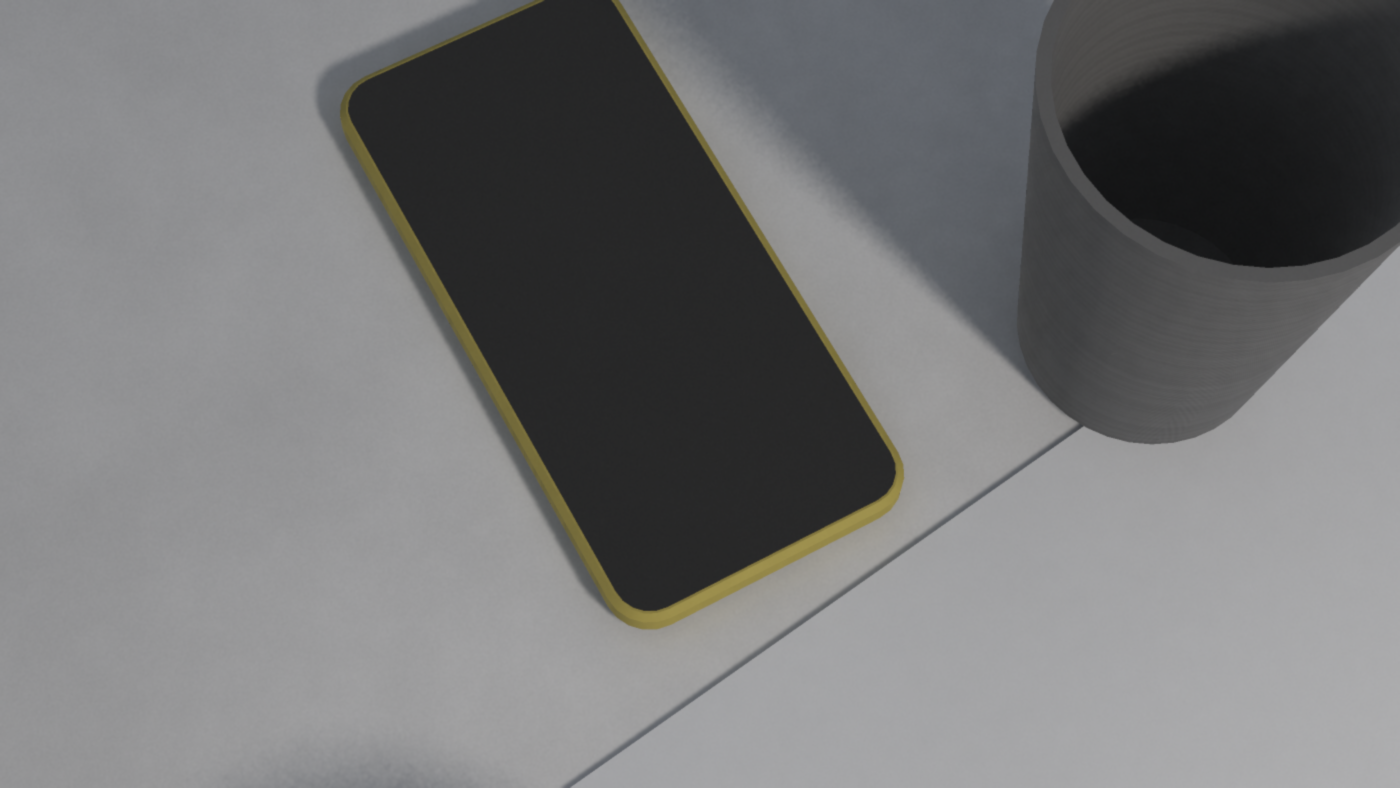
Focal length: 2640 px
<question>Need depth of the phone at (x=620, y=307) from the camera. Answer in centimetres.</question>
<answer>Its depth is about 59.1 cm.</answer>
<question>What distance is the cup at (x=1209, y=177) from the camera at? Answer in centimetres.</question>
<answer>The cup at (x=1209, y=177) sits about 58.9 cm away.</answer>
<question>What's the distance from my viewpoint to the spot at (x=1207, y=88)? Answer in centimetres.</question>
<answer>About 56.4 cm from the camera.</answer>
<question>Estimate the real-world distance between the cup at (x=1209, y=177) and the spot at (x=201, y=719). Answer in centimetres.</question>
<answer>approx 25.1 cm</answer>
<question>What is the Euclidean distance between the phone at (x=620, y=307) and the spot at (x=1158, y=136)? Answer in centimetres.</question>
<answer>I get 12.5 cm.</answer>
